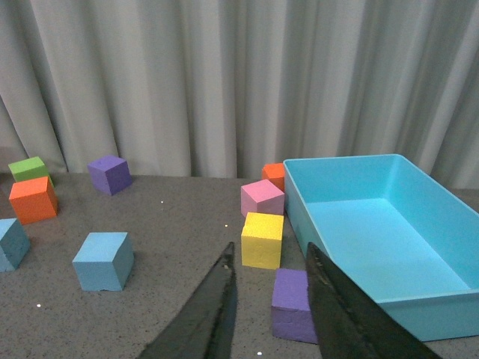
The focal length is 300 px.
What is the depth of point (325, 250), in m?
0.361
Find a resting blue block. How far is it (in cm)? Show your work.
Pixel: (103, 259)
Opposite edges: (72, 261), (132, 261)
Size in the image = 132 − 72 = 60 px
Actual size ≈ 8.4 cm
Depth = focal length × actual size / size in the image = 300 × 8.4 / 60 = 42.0 cm
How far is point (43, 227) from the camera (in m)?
0.548
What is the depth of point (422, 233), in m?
0.510
